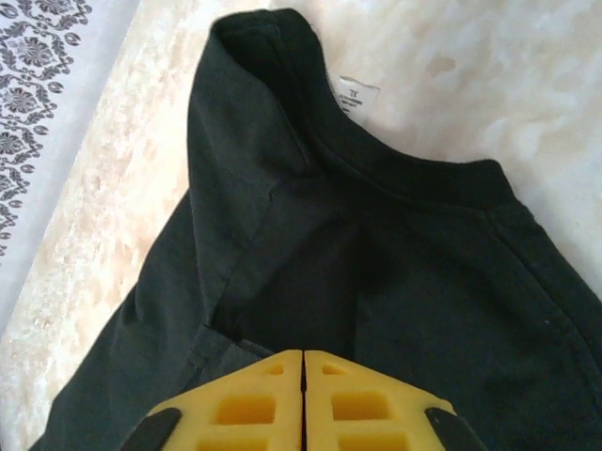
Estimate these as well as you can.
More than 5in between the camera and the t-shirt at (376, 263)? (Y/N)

Y.

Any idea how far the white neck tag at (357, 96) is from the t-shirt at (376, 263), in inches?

3.8

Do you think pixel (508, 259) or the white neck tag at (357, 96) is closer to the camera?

pixel (508, 259)

